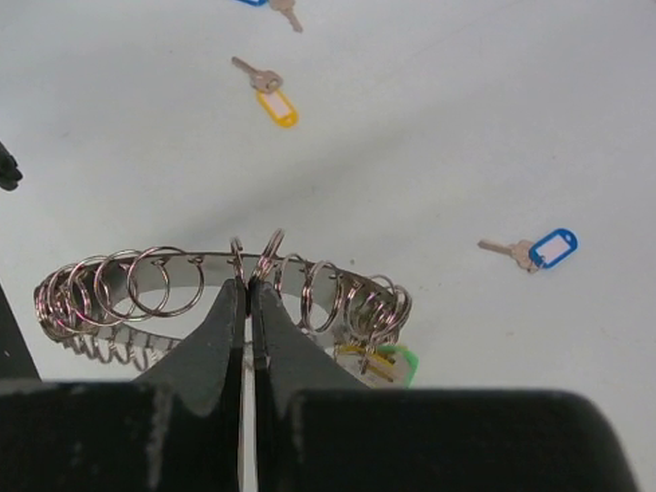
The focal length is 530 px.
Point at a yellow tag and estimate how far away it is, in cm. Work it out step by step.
Location: (279, 107)
Edges: (268, 93), (292, 125)
Apparent size = √((292 - 268)² + (125 - 93)²) = 40 px
True size ≈ 3.7 cm
Distance from the camera = focal length · true size / apparent size = 530 · 3.7 / 40 = 49.0 cm
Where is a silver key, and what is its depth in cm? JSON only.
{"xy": [282, 3], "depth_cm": 51.8}
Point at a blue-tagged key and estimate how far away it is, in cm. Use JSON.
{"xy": [560, 244], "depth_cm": 43.6}
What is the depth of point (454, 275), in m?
0.42
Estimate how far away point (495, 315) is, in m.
0.41
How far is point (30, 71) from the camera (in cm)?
47.2
